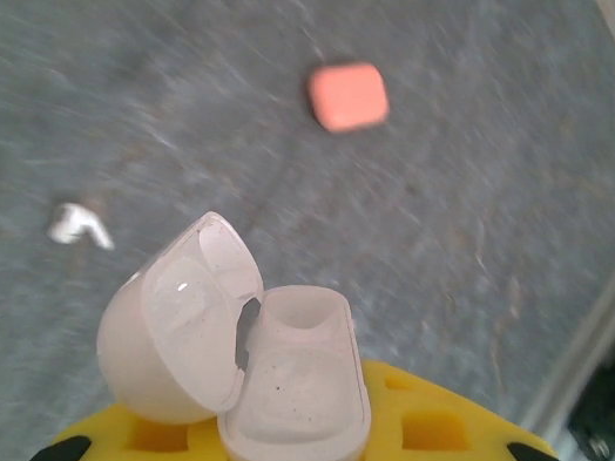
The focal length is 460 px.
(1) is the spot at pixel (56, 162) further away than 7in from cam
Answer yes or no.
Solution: Yes.
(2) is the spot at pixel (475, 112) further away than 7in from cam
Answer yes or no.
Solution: Yes.
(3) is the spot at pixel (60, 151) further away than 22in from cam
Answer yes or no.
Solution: No.
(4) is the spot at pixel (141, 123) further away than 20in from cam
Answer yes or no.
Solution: No.
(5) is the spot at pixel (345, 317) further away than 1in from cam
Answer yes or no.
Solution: Yes.
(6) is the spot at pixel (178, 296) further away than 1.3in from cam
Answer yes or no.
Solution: Yes.
